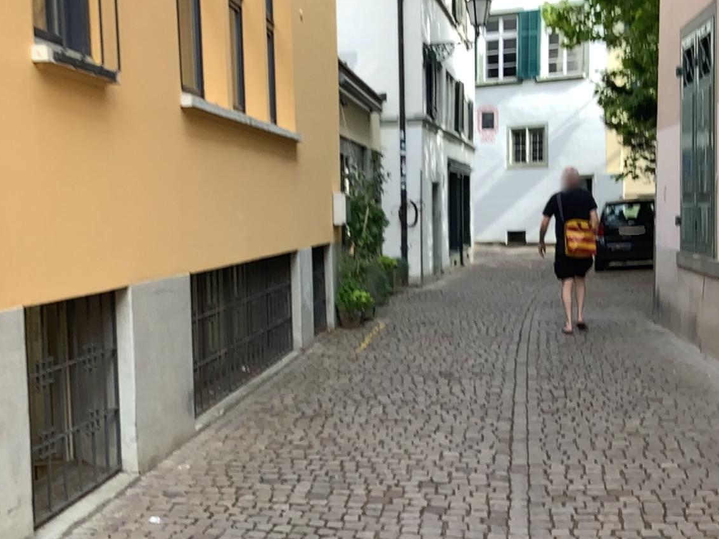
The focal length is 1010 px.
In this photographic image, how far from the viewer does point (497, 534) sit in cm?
442

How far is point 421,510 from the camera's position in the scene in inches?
188

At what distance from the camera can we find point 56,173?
4425mm

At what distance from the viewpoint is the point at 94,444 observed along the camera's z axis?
15.9ft

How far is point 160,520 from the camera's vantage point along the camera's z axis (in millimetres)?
4626

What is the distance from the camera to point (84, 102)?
471 cm
